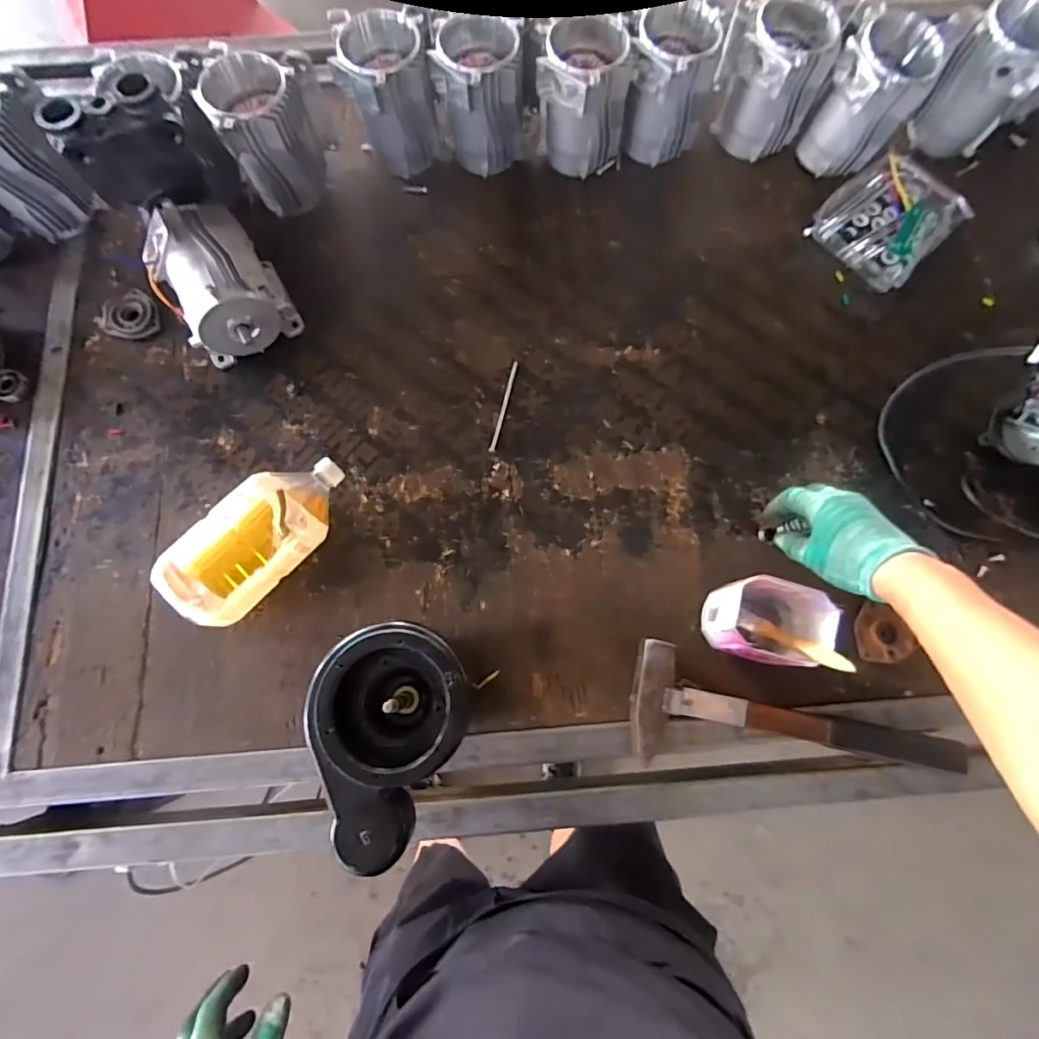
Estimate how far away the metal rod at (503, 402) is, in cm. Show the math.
Edge pixels: (517, 361), (491, 453)
True size across the view ≈ 11.9 cm
Size in pixels = √((517 - 491)² + (453 - 361)²) = 96 px
Focal length ≈ 500 px
Distance from the camera = focal length × true size / size in pixels = 500 × 11.9 / 96 = 62.0 cm
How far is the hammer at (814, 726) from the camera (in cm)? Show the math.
Edge pixels: (631, 736), (966, 749)
True size across the view ≈ 35.0 cm
Size in pixels = √((966 - 631)² + (749 - 736)²) = 335 px
Distance from the camera = focal length × true size / size in pixels = 500 × 35.0 / 335 = 52.2 cm
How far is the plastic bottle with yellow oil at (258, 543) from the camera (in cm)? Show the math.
Edge pixels: (176, 611), (334, 462)
True size across the view ≈ 23.7 cm
Size in pixels = √((334 - 176)² + (611 - 462)²) = 217 px
Distance from the camera = focal length × true size / size in pixels = 500 × 23.7 / 217 = 54.6 cm
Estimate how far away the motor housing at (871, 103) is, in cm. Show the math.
Edge pixels: (926, 17), (806, 170)
True size across the view ≈ 25.2 cm
Size in pixels = √((926 - 806)² + (170 - 17)²) = 194 px
Distance from the camera = focal length × true size / size in pixels = 500 × 25.2 / 194 = 64.9 cm
